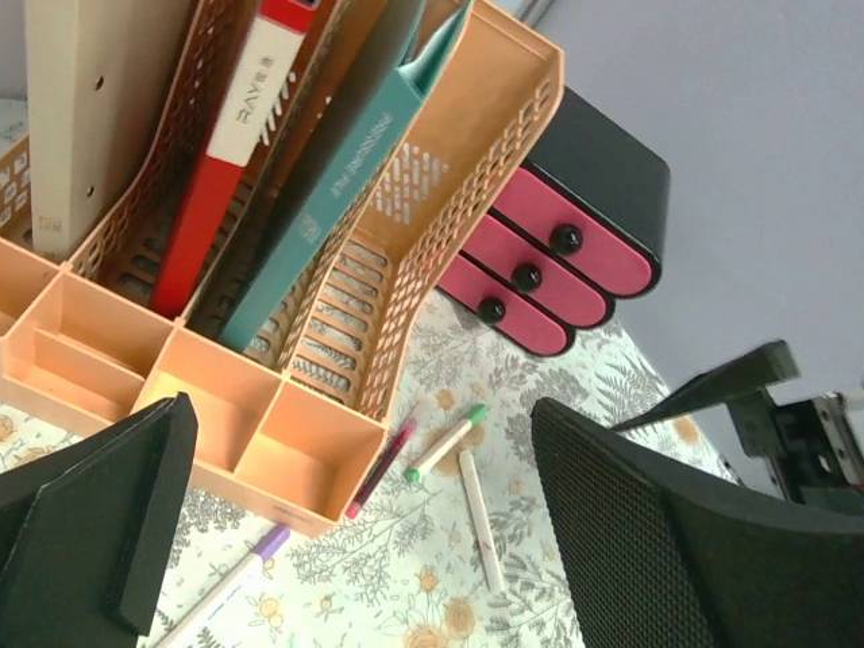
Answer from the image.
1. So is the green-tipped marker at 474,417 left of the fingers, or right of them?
Right, as far as I can tell.
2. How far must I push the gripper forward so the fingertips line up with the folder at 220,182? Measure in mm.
About 180 mm, forward only.
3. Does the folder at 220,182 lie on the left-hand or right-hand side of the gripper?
Going by the photo, left.
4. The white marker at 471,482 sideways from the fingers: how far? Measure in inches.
About 3.8 in right, I think.
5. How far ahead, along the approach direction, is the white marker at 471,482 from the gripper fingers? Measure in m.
About 0.151 m.
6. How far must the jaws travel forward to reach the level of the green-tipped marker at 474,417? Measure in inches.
Estimated 8.5 in.
